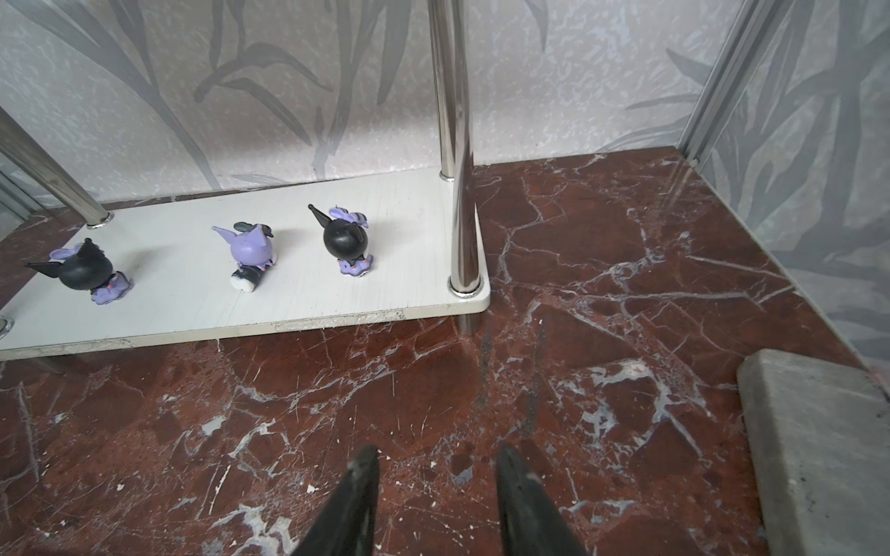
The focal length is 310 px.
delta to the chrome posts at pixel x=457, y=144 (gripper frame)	right 1.1 cm, up 7.3 cm, forward 12.3 cm
